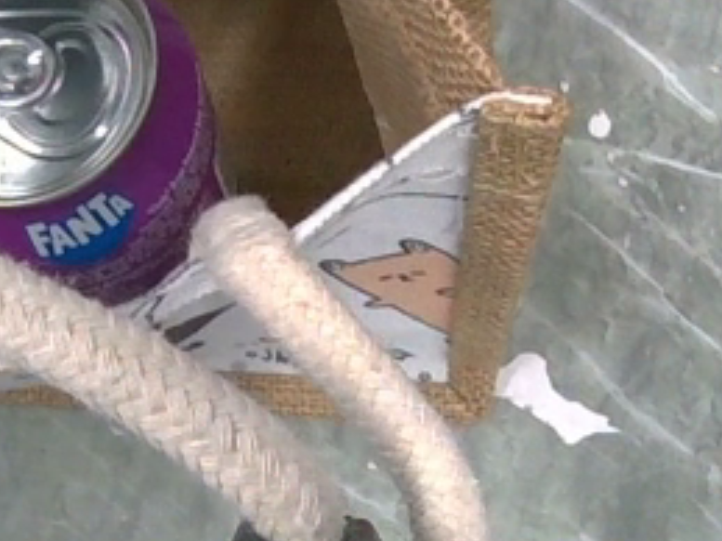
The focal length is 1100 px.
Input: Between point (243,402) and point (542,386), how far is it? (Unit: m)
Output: Somewhere around 0.191 m.
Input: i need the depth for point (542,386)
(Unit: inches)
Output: 11.8 in.
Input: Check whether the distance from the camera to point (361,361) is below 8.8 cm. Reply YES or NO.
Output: NO
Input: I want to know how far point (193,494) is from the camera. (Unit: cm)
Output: The depth is 29.3 cm.
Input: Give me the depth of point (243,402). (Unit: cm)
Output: Maybe 12.0 cm.
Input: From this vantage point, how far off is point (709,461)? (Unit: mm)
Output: Roughly 293 mm from the viewpoint.
